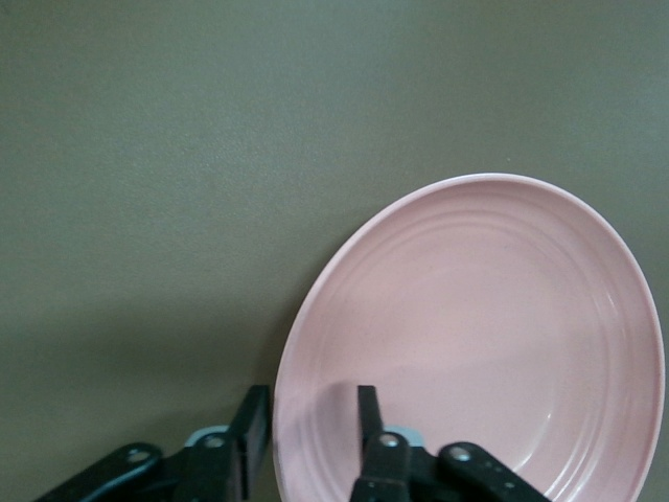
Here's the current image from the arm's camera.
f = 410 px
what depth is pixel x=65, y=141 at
15 cm.
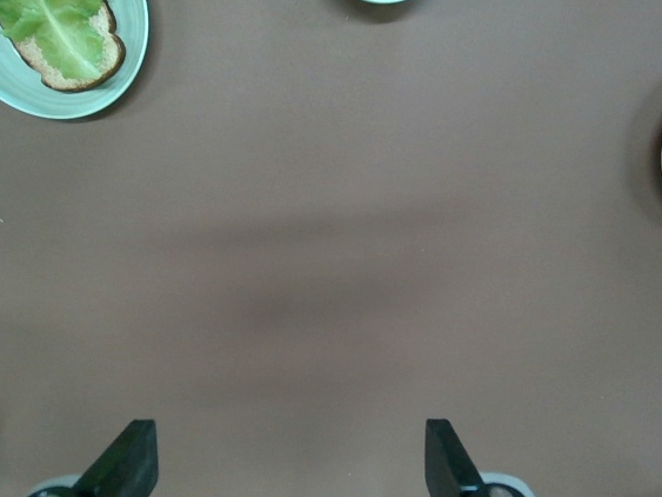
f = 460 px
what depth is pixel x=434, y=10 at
47 cm.
